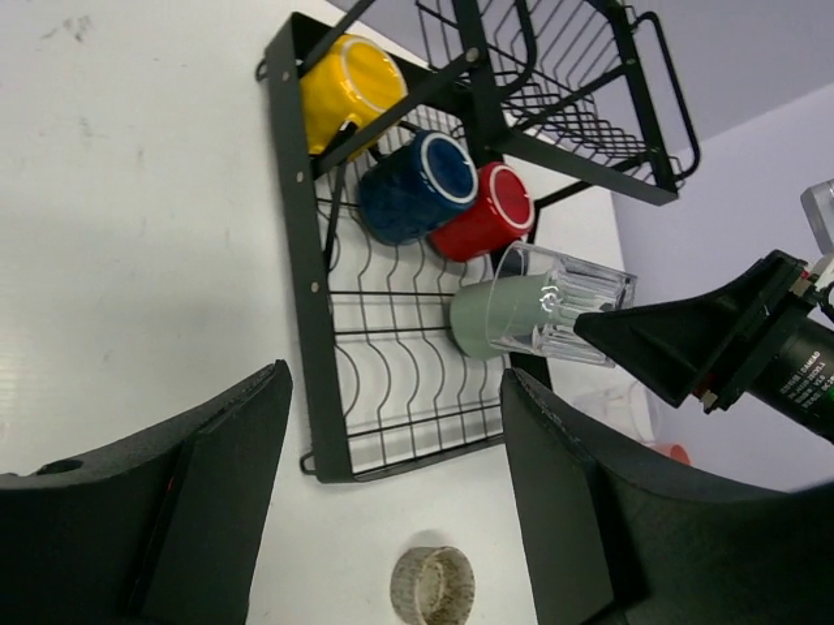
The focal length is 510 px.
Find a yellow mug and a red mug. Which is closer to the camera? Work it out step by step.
Yellow mug: pixel (357, 81), depth ≈ 41.9 cm
Red mug: pixel (499, 218), depth ≈ 51.1 cm
Comparison: 41.9 < 51.1
Answer: yellow mug
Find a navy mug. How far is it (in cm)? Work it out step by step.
Location: (421, 185)
Edges: (366, 227), (466, 153)
Span in pixels = sqrt((466 - 366)^2 + (227 - 153)^2) = 124 px
Physical span ≈ 12.0 cm
Depth = focal length * physical span / span in pixels = 510 * 12.0 / 124 = 49.4 cm
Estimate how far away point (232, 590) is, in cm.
10.6
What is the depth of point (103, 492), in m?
0.06
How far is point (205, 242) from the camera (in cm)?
41.5
